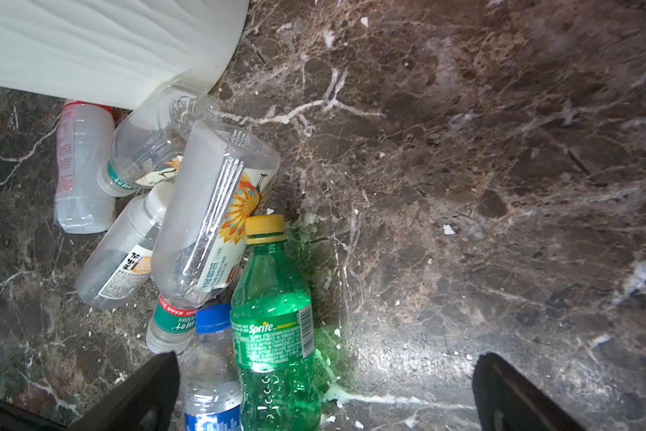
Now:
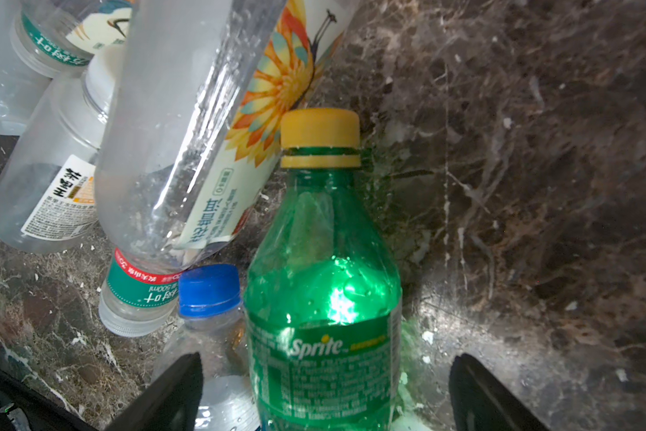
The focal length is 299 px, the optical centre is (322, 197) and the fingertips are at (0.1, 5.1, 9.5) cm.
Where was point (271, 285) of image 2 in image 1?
[241, 302]
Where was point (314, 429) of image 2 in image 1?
[261, 371]
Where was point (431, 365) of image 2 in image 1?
[341, 350]
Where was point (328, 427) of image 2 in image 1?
[269, 370]
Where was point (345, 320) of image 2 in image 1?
[274, 314]
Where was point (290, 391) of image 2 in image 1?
[250, 352]
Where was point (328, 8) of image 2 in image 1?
[261, 173]
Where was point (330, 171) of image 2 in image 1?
[270, 244]
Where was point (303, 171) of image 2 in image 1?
[257, 245]
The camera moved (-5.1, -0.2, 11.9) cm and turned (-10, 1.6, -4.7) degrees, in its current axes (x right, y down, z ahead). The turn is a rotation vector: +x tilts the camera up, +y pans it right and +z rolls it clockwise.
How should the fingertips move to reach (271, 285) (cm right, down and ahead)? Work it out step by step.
In image 1: (241, 302)
Lens distortion: small, but non-square pixels can throw off triangulation
Estimated depth ≈ 10.3 cm
Right of the camera ≈ -1.8 cm
Down from the camera ≈ 2.8 cm
From the fingertips = (right, down, depth) − fingertips = (-1.8, 2.8, 10.3) − (0.1, 5.1, 9.5) = (-1.9, -2.3, 0.8) cm
Would the fingertips close on that exact spot? no
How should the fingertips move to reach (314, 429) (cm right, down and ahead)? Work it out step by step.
In image 1: (261, 371)
Lens distortion: small
Corrected for the turn = (261, 371) rotated by (10, -1.6, 4.7) degrees = (246, 303)
Disparity in y = 303 − 429 = -126 px
Pixels from centre = 303 − 197 = 106 px
Depth = (focal length × move down − pixels from centre × move ahead) / disparity = (299 × (-0.2) − 106 × 11.9) / (-126) = (-59.8 − 1261.4) / (-126) = -1321.2 / (-126) = 10.5 cm
Right of the camera ≈ -0.3 cm
Down from the camera ≈ 7.6 cm
From the fingertips = (right, down, depth) − fingertips = (-0.3, 7.6, 10.5) − (0.1, 5.1, 9.5) = (-0.4, 2.5, 1.0) cm
Would the fingertips close on that exact spot? no
